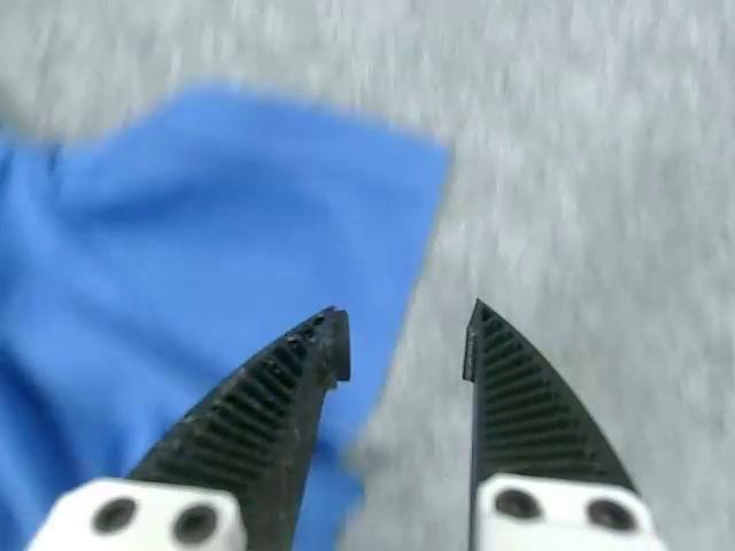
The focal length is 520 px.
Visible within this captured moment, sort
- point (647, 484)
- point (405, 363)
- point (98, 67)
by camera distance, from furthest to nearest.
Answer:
point (647, 484) > point (405, 363) > point (98, 67)

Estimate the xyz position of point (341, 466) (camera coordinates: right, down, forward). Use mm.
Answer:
(-8, 78, 203)

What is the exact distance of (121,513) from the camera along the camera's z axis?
0.077 m

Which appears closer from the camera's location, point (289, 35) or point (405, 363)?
point (289, 35)

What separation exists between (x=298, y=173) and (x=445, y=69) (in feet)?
0.197

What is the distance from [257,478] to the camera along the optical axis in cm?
8.5

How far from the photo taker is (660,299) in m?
0.203

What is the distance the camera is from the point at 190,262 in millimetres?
178

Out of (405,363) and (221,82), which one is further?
(405,363)

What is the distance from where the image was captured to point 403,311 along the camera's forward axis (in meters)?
0.191

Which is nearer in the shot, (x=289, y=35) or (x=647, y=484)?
(x=289, y=35)

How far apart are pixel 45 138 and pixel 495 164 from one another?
0.487ft

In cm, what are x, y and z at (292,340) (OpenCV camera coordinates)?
(-1.6, 1.7, 12.0)

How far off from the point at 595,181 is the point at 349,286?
9.6 cm

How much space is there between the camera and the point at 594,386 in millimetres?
208

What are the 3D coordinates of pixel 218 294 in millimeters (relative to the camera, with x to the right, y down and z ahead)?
(-50, 10, 181)

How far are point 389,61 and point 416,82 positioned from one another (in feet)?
0.036

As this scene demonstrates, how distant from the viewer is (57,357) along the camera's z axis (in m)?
0.179

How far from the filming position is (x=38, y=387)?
180mm

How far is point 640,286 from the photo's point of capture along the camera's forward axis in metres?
0.201

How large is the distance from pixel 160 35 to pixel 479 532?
16.2 centimetres

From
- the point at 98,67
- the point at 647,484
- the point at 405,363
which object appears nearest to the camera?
the point at 98,67

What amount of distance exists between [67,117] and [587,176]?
0.176 metres
